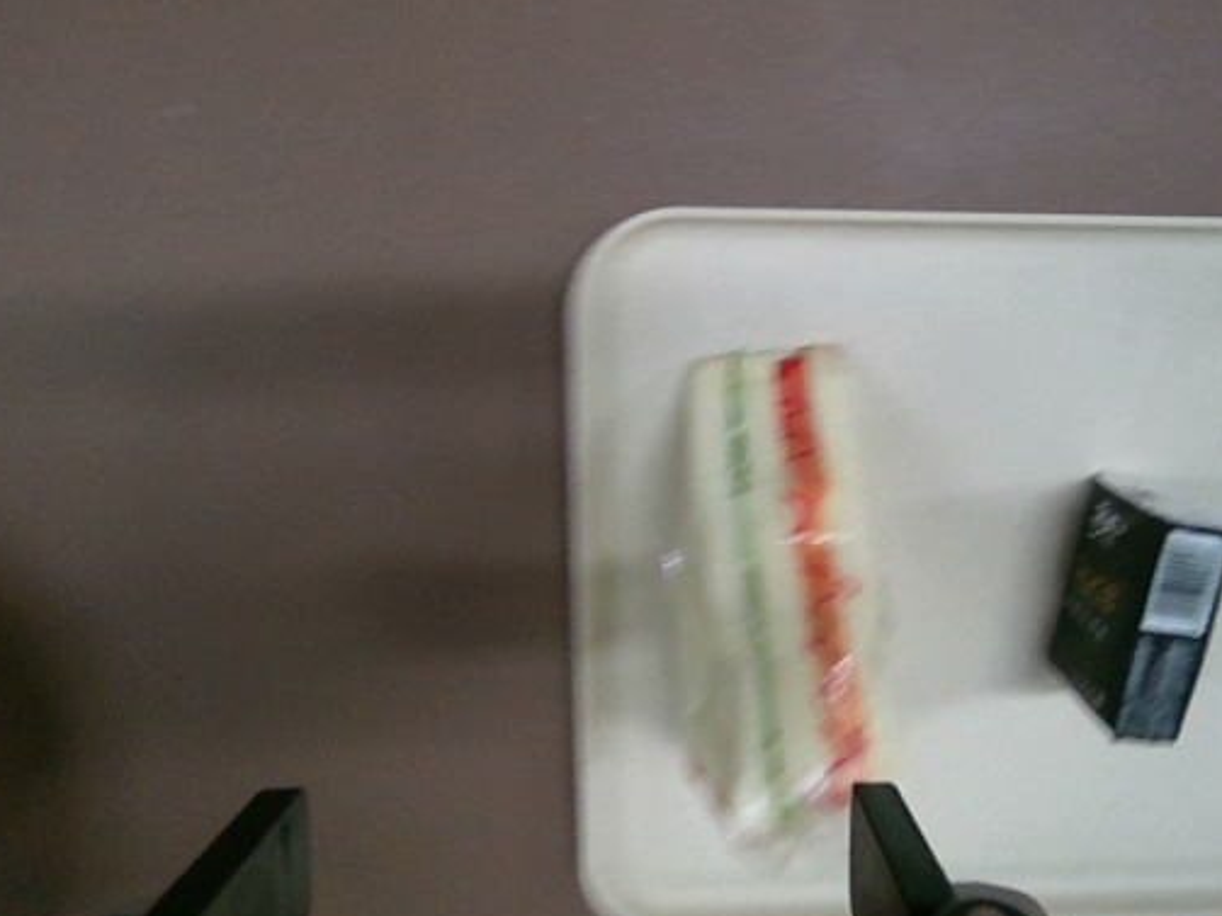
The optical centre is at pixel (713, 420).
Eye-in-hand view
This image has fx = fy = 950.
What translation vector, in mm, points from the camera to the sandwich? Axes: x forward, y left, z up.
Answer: (272, -19, -46)
